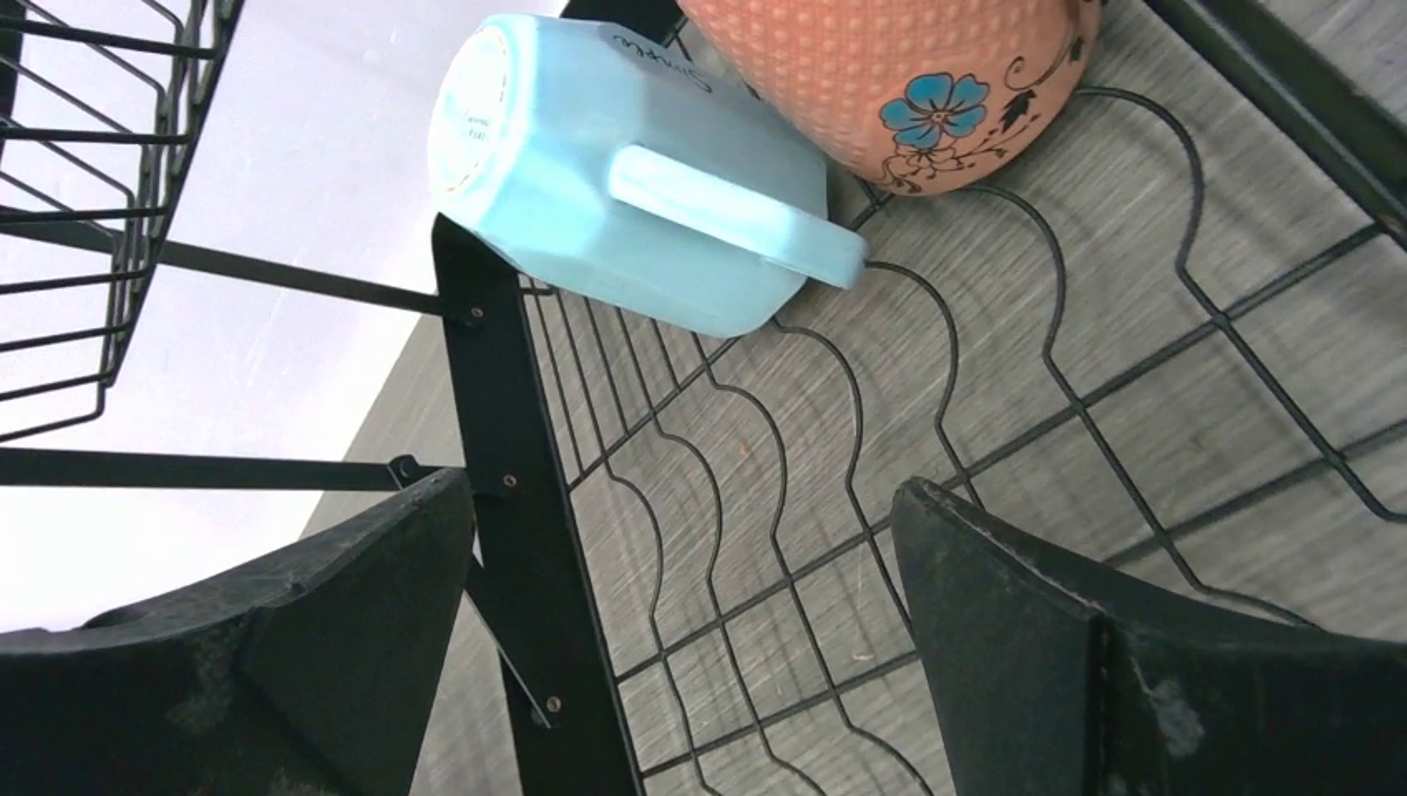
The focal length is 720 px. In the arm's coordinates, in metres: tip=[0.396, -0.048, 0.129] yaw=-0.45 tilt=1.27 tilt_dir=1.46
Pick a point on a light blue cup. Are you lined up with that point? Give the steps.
Light blue cup: pixel (632, 178)
Where the gripper would land if lowered vertically: (944, 525)
Gap right in the image ≈ -0.023 m
Gap up in the image ≈ 0.086 m
Image right, in the arm's axes = (cos(yaw), sin(yaw)) = (cos(-0.45), sin(-0.45)) = (0.900, -0.435)
Image up, in the arm's axes = (-sin(yaw), cos(yaw)) = (0.435, 0.900)
Move = gap right · image right + gap up · image up = -0.023 · (0.900, -0.435) + 0.086 · (0.435, 0.900) = (0.017, 0.087) m
Goal = tip + move = (0.396, -0.048) + (0.017, 0.087) = (0.413, 0.039) m
Distance to move = √(0.017² + 0.087²) = 0.089 m
Lined up (within 0.02 m)? 0.089 ≥ 0.02, so no
